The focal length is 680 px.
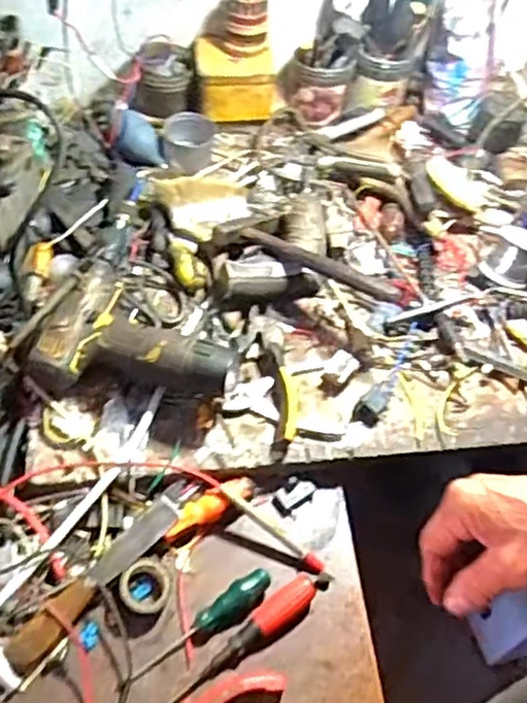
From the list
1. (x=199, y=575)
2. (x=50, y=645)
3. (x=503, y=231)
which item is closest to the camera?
(x=50, y=645)

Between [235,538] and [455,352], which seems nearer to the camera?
[235,538]

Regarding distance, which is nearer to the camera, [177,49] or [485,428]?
[485,428]

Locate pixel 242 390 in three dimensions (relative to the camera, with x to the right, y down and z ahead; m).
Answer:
(-0.021, 0.035, 0.645)

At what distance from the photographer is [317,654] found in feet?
1.82

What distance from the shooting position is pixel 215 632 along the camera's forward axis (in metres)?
0.55

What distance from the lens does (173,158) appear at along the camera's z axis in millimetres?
809

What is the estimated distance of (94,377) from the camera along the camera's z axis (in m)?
0.63

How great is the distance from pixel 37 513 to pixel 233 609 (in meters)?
0.18

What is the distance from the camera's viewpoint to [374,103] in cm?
86.2

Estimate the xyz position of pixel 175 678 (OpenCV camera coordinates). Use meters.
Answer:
(-0.069, 0.250, 0.533)

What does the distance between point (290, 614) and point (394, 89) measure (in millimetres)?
637

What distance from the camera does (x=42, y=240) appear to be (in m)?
0.71

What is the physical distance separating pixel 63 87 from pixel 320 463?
52.9 centimetres

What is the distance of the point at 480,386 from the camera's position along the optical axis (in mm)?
678

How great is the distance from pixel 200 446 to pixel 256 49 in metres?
0.51

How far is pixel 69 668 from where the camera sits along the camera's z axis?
1.745 ft

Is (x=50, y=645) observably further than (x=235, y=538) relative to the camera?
No

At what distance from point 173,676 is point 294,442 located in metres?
0.21

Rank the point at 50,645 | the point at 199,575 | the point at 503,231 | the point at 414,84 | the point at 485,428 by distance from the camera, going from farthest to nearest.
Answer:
the point at 414,84, the point at 503,231, the point at 485,428, the point at 199,575, the point at 50,645

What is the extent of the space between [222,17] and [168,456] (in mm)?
537

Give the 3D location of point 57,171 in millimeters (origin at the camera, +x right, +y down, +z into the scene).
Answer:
(-251, -219, 792)

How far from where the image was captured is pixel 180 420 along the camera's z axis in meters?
0.63
